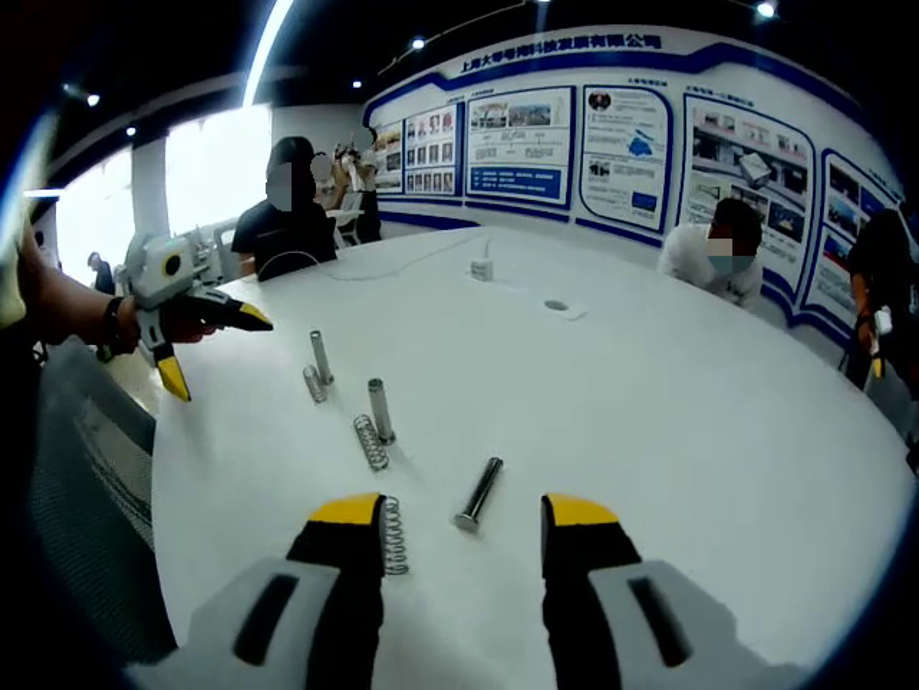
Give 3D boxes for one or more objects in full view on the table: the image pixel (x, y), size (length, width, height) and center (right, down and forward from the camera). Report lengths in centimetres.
1. silver metal pin: [467, 521]; [5.8, 1.5, 1.6]; [1.5, 10.0, 18.6] cm
2. silver metal pin: [379, 407]; [1.5, 1.1, 5.6]; [-6.0, 5.4, 22.1] cm

